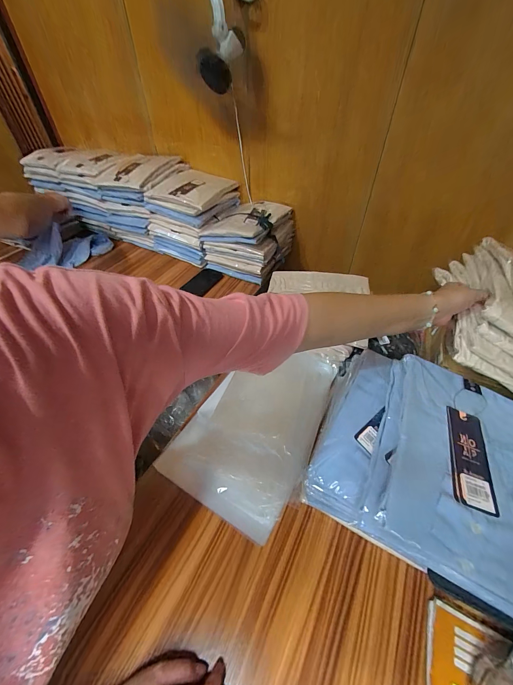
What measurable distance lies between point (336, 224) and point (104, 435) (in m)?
1.075

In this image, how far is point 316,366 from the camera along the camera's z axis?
0.624 meters

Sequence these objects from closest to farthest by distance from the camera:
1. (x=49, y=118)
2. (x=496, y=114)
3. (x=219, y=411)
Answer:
(x=219, y=411) < (x=496, y=114) < (x=49, y=118)

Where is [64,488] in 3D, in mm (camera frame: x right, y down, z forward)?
(-134, 102, 195)

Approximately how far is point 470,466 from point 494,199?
0.781 m

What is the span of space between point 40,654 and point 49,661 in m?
0.011

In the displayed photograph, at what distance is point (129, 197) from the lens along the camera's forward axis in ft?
3.047

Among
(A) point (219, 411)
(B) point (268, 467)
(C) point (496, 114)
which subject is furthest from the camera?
(C) point (496, 114)

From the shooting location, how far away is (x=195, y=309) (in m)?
0.260

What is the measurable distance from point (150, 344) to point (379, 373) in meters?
0.384

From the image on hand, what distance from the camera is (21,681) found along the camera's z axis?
19.9 centimetres

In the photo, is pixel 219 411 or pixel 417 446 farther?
pixel 219 411

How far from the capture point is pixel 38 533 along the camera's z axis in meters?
0.194

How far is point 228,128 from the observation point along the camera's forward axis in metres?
0.827

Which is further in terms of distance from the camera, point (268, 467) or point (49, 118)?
point (49, 118)

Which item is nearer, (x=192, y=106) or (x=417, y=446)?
(x=417, y=446)

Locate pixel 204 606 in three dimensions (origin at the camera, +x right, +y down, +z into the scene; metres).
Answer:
(-0.073, 0.366, 0.389)

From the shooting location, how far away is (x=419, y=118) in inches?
28.23

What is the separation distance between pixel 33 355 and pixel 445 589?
1.533 feet

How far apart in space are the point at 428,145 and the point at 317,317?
0.765 m

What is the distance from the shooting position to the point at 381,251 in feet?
3.371

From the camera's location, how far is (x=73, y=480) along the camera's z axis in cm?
19.8

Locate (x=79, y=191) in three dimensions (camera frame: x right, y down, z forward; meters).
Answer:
(-0.672, -0.572, 1.035)
